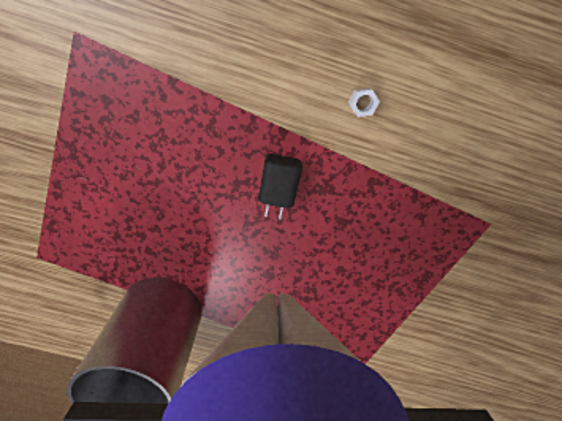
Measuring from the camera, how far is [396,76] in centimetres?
23.3

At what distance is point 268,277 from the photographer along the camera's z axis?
0.332 metres

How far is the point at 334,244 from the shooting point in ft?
1.017

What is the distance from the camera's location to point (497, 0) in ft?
0.682

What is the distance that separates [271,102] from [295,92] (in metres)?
0.020

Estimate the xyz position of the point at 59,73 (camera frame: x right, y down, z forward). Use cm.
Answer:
(-17.7, -11.0, 23.2)

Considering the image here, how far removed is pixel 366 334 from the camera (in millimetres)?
371

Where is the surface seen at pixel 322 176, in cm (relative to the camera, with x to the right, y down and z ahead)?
(3.5, -3.1, 27.4)

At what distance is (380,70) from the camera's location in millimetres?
231

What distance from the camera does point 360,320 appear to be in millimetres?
360

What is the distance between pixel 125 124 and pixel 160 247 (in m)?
0.127

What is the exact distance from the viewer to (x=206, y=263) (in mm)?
324
